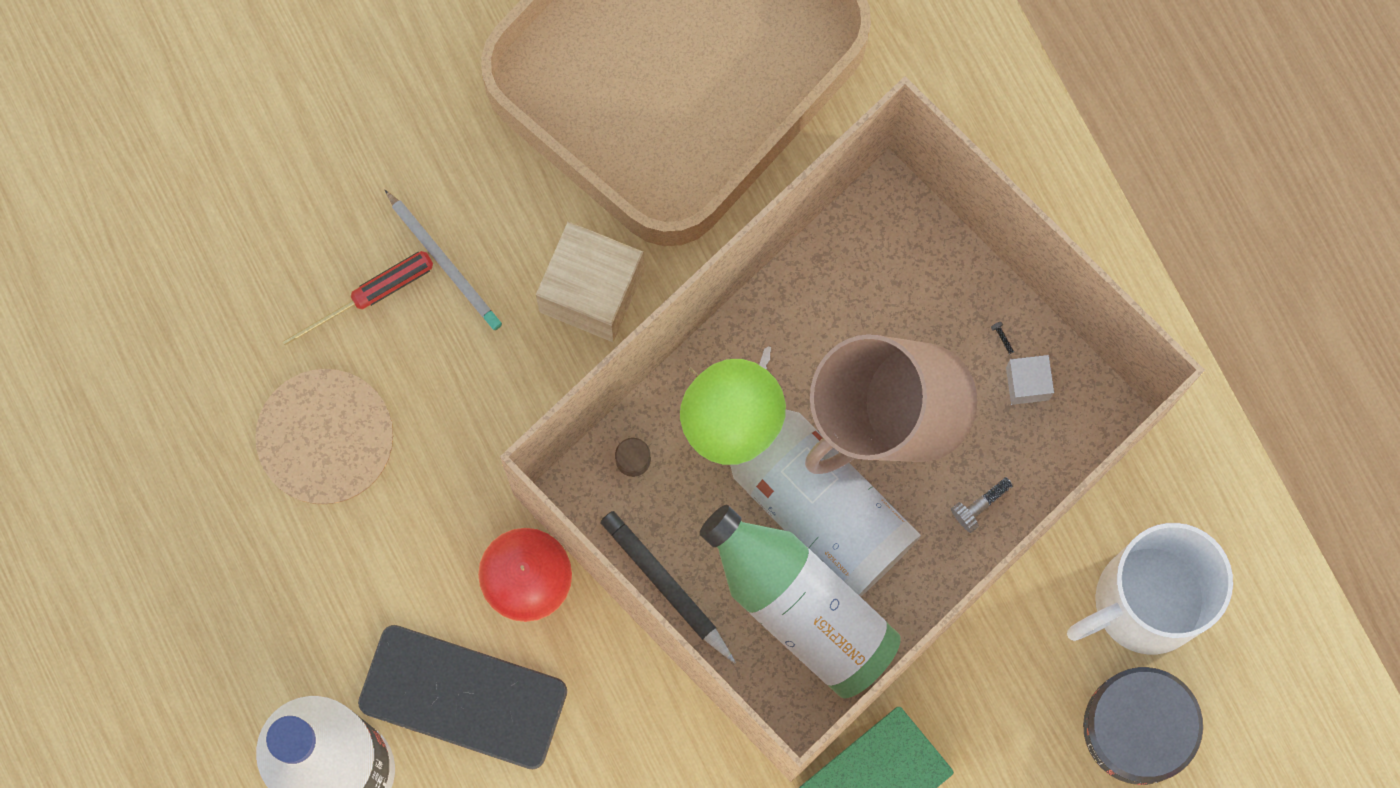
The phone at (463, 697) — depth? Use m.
Estimated at 2.15 meters.

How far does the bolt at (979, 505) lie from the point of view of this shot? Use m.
2.17 meters, roughly.

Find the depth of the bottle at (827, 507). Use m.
It's 2.11 meters away.

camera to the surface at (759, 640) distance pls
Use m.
The camera is 2.16 meters from the surface at (759, 640).

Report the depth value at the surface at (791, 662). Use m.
Roughly 2.16 meters from the viewpoint.

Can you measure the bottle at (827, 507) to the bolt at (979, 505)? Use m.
About 0.13 meters.

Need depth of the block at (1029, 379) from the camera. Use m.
I'd estimate 2.17 meters.

